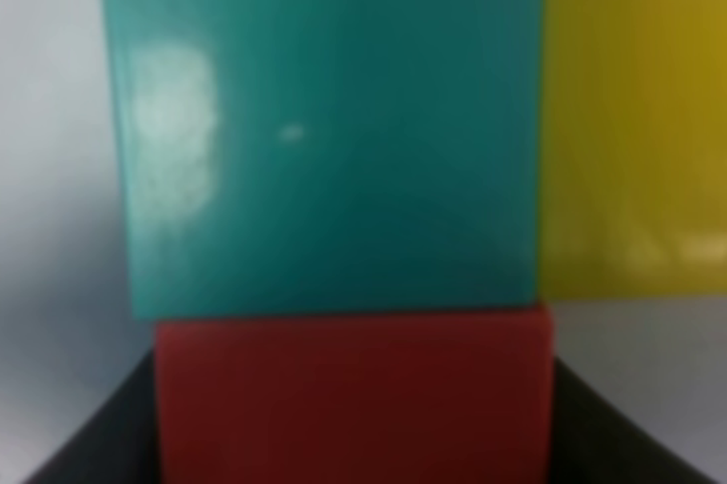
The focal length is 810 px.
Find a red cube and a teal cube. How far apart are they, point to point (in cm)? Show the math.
Red cube: pixel (351, 394), depth: about 9.4 cm
Teal cube: pixel (330, 106), depth: about 8.6 cm
Gap in the image plane: about 3.3 cm
Depth gap = 9.4 - 8.6 = 0.8 cm
Total distance = sqrt(gap in the image plane^2 + depth gap^2) = sqrt(3.3^2 + 0.8^2) = 3.4 cm
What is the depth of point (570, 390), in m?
0.106
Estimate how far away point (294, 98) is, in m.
0.086
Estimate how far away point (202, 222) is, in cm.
8.9
